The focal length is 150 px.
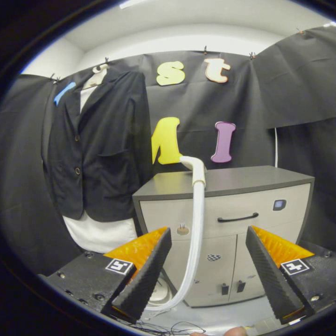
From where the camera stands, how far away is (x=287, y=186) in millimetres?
326

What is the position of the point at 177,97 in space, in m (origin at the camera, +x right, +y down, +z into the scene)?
(0.028, -0.525, 0.895)

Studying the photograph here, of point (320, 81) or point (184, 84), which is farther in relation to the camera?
point (184, 84)

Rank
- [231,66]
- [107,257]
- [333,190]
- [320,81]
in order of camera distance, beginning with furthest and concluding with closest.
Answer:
[231,66]
[333,190]
[320,81]
[107,257]

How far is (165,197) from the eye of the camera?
355mm

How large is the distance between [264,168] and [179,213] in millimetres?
459

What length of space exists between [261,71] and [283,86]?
27.6cm

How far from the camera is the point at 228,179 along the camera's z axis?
1.446 ft

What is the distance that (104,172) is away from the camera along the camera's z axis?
0.449 m

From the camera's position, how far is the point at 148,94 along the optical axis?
906 millimetres

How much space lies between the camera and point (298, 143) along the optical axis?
632mm

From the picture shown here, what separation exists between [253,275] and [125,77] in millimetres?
1015

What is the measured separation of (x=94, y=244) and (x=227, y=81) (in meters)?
1.270

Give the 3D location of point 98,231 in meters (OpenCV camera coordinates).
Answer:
(-0.258, 0.236, 0.450)

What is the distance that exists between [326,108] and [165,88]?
3.094 feet

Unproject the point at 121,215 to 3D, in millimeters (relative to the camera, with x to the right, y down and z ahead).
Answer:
(-154, 162, 442)

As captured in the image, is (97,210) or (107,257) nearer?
(107,257)

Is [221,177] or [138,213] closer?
[138,213]

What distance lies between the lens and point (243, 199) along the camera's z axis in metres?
0.342

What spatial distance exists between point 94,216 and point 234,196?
44.0 cm

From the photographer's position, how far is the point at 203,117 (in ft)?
2.965

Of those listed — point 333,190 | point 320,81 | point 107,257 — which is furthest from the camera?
point 333,190

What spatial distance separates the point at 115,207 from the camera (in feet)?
1.459
